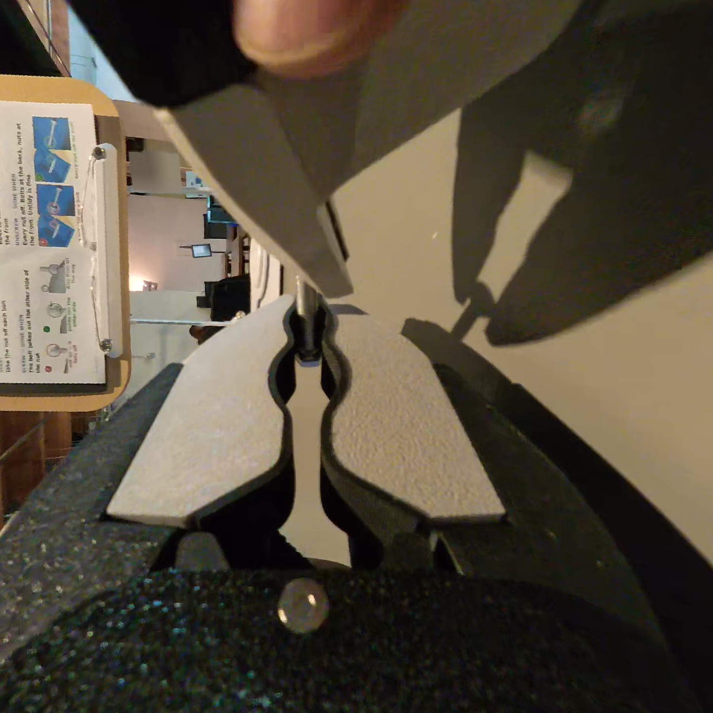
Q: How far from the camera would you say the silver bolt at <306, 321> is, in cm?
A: 11.5 centimeters
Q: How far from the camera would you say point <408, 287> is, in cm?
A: 15.2 centimeters
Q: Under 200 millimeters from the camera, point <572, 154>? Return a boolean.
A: true
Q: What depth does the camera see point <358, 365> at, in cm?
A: 9.8 centimeters
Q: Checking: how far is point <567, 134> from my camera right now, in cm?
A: 9.0 centimeters
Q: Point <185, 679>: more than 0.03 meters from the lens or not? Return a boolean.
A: true
